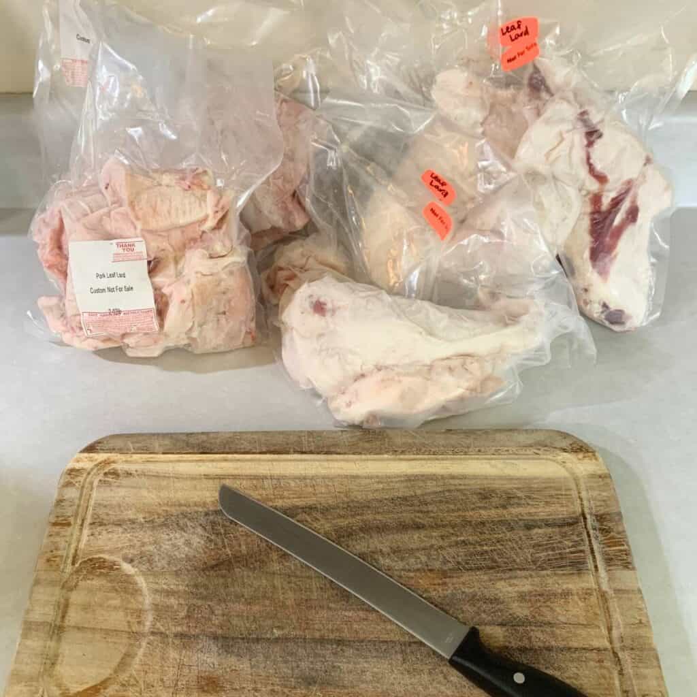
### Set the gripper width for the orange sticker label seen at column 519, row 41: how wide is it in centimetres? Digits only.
3.6

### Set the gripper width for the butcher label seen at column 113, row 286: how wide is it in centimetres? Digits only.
6.5

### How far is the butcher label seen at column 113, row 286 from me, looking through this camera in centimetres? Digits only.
84.0

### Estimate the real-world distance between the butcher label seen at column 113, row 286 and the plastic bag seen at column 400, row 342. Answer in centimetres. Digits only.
25.0

